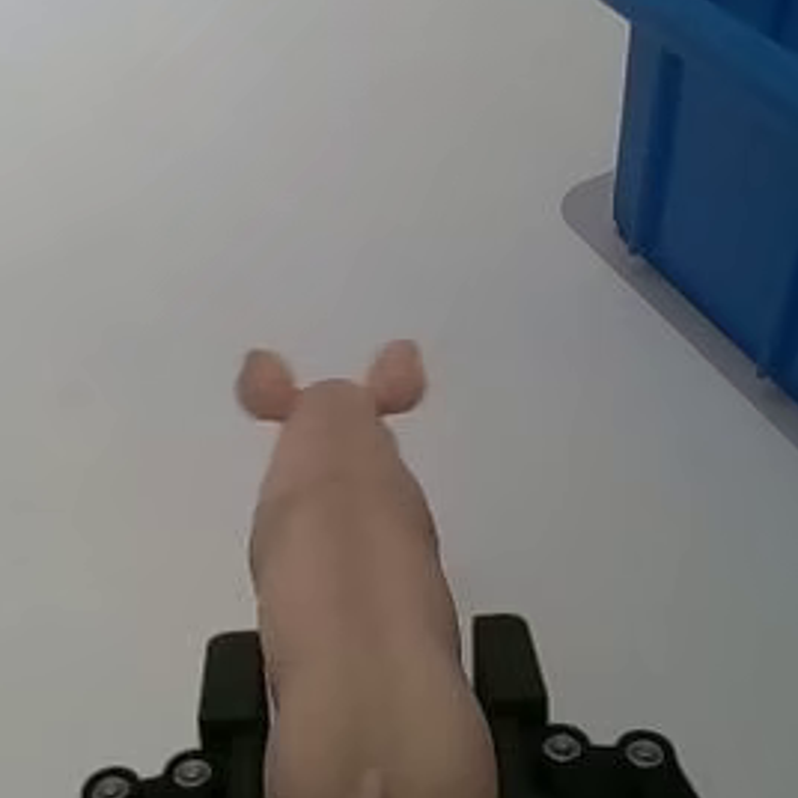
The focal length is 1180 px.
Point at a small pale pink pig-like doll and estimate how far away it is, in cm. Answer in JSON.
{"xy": [382, 790], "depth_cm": 14.5}
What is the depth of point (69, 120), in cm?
32.5
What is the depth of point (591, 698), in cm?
19.1
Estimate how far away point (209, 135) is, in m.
0.319
